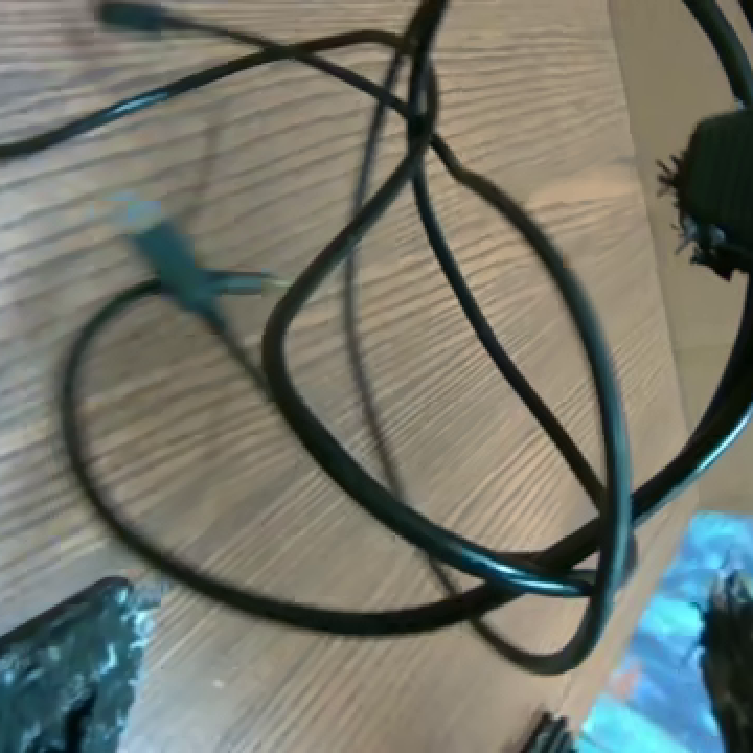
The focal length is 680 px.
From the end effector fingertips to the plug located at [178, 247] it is 25cm.
